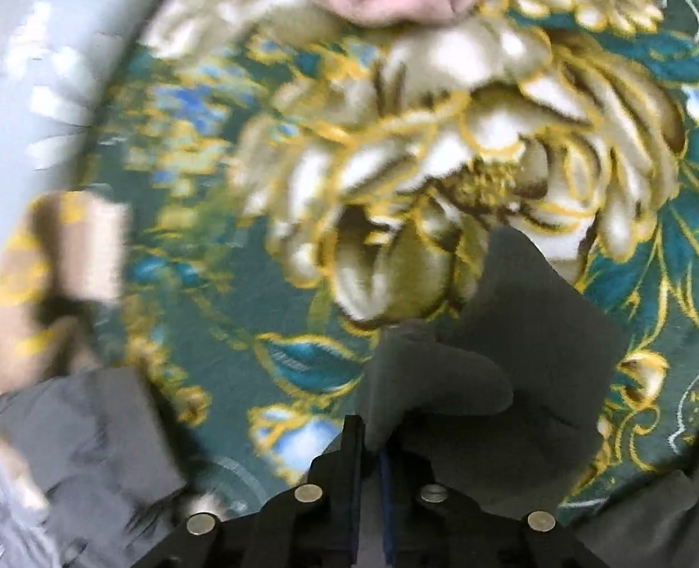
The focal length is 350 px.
I need to know which of point [134, 294] and point [525, 115] is farther from the camera.
Point [134, 294]
I'm wondering how far point [545, 164] is from the floral blanket near [472, 162]. In millimetres, please.
38 millimetres
What's the depth of point [541, 169] in this frame? In millimetres, please.
147 millimetres
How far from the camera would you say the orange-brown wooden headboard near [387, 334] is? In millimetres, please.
Not visible
